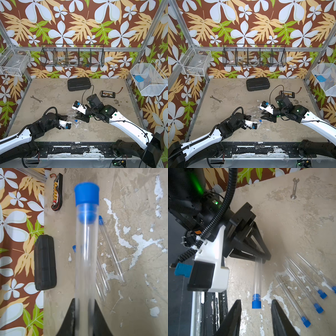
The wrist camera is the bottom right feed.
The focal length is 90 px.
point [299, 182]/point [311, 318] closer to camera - point [311, 318]
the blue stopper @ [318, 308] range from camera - 25 cm
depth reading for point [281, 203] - 45 cm
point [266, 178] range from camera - 59 cm
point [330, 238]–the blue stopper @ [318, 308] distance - 24 cm
